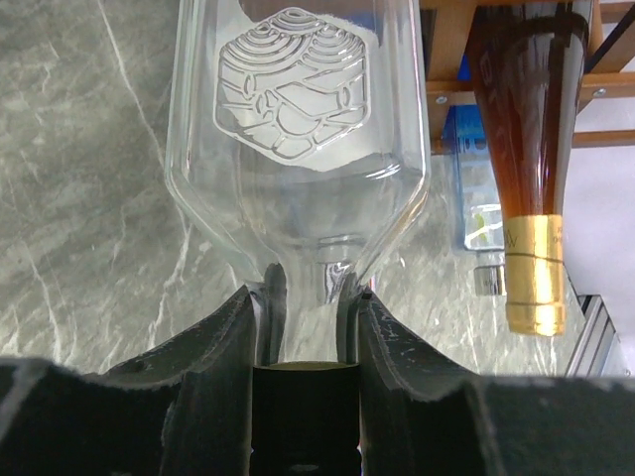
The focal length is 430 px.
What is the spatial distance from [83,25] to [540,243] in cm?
27.0

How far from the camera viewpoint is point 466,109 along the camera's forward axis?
0.335 m

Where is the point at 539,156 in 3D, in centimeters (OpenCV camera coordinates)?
(11.5, -4.3, 21.8)

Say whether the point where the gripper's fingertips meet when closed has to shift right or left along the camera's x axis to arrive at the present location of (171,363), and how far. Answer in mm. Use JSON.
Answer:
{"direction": "left", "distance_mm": 25}

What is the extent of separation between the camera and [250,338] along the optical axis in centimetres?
11.4

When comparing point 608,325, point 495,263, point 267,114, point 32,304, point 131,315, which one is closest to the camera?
point 267,114

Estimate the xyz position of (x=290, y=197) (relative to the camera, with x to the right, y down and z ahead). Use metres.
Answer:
(-0.006, -0.010, 0.103)

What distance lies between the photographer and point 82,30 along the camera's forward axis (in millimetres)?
235

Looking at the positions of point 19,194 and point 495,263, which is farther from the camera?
point 495,263

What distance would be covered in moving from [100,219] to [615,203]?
585mm

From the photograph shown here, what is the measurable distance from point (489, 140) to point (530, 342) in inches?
13.05

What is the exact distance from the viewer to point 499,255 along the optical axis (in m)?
0.316

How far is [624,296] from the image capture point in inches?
23.49

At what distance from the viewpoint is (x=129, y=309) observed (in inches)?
9.10

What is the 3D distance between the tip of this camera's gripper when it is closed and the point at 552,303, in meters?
0.139

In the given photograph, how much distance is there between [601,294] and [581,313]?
69 millimetres

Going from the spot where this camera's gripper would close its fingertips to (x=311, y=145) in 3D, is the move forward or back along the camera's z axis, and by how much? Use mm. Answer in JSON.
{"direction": "back", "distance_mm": 46}

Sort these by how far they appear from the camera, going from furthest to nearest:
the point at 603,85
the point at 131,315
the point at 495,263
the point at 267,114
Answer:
the point at 495,263, the point at 603,85, the point at 131,315, the point at 267,114

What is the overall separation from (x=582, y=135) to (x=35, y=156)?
1.342 feet

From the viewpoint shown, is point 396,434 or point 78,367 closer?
point 396,434

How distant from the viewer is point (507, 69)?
22.6cm

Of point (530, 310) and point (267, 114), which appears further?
point (530, 310)

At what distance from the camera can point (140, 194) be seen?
24.2 cm

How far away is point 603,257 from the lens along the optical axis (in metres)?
0.584

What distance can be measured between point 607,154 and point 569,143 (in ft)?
1.203

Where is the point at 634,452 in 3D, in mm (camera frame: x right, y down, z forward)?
(23, 15, 29)

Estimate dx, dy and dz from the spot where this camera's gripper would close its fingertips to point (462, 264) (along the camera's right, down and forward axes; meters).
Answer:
(0.146, 0.008, 0.270)
